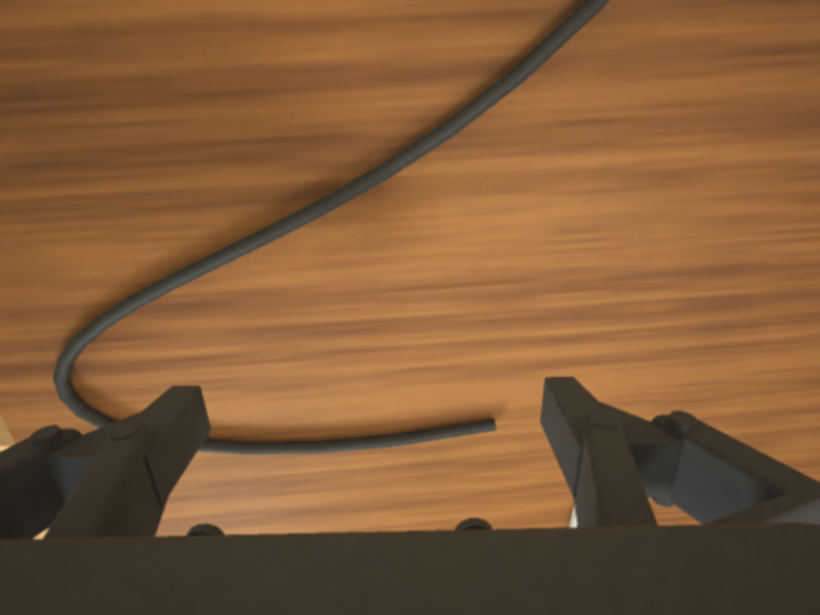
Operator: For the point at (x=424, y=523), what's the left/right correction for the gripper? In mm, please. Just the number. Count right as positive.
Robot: 17
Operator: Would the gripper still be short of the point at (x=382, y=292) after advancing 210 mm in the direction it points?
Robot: no
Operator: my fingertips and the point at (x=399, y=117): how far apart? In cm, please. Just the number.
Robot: 10.7
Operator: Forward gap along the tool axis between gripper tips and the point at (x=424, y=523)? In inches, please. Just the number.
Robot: 3.4
